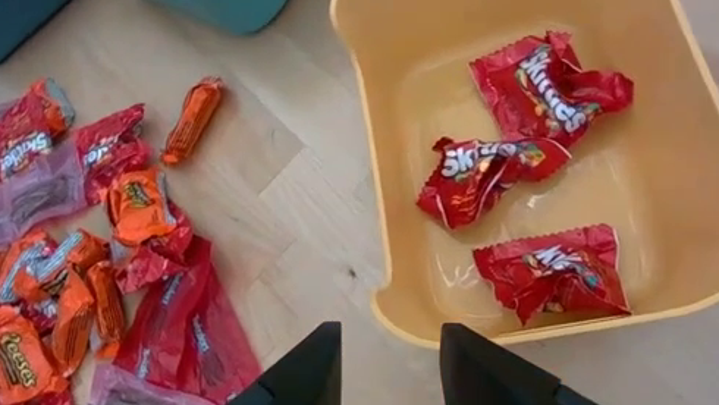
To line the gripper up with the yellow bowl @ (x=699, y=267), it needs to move 133 millimetres right.
